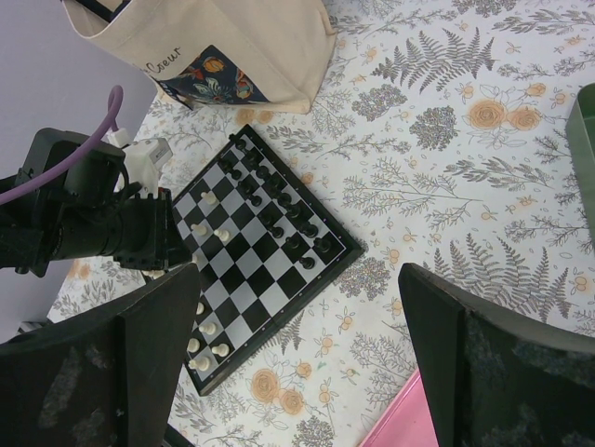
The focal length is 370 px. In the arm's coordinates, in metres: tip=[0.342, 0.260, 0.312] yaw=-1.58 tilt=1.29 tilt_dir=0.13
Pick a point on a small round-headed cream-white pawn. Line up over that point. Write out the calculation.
Small round-headed cream-white pawn: pixel (221, 349)
Where the gripper would land: (416, 336)
Gap right in the image: about -0.242 m
Gap up in the image: about -0.007 m
Image right, in the arm's axes = (cos(yaw), sin(yaw)) = (cos(-1.58), sin(-1.58)) = (-0.009, -1.000)
Image up, in the arm's axes = (-sin(yaw), cos(yaw)) = (1.000, -0.009)
Move = gap right * image right + gap up * image up = -0.242 * (-0.009, -1.000) + (-0.007) * (1.000, -0.009) = (-0.005, 0.242) m
New position = tip + move = (0.342, 0.260) + (-0.005, 0.242) = (0.337, 0.502) m
Distance to move = sqrt((-0.005)^2 + 0.242^2) = 0.242 m
Already lined up (within 0.02 m)? 0.242 >= 0.02, so no
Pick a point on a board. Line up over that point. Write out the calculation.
Board: pixel (257, 284)
Where the gripper would land: (416, 336)
Gap right in the image: about -0.192 m
Gap up in the image: about 0.072 m
Image right, in the arm's axes = (cos(yaw), sin(yaw)) = (cos(-1.58), sin(-1.58)) = (-0.009, -1.000)
Image up, in the arm's axes = (-sin(yaw), cos(yaw)) = (1.000, -0.009)
Move = gap right * image right + gap up * image up = -0.192 * (-0.009, -1.000) + 0.072 * (1.000, -0.009) = (0.074, 0.191) m
New position = tip + move = (0.342, 0.260) + (0.074, 0.191) = (0.416, 0.451) m
Distance to move = sqrt(0.074^2 + 0.191^2) = 0.205 m
Already lined up (within 0.02 m)? 0.205 >= 0.02, so no
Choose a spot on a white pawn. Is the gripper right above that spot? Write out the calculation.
White pawn: pixel (224, 235)
Where the gripper would land: (416, 336)
Gap right in the image: about -0.243 m
Gap up in the image: about 0.147 m
Image right, in the arm's axes = (cos(yaw), sin(yaw)) = (cos(-1.58), sin(-1.58)) = (-0.009, -1.000)
Image up, in the arm's axes = (-sin(yaw), cos(yaw)) = (1.000, -0.009)
Move = gap right * image right + gap up * image up = -0.243 * (-0.009, -1.000) + 0.147 * (1.000, -0.009) = (0.149, 0.242) m
New position = tip + move = (0.342, 0.260) + (0.149, 0.242) = (0.491, 0.502) m
Distance to move = sqrt(0.149^2 + 0.242^2) = 0.284 m
Lined up (within 0.02 m)? 0.284 >= 0.02, so no
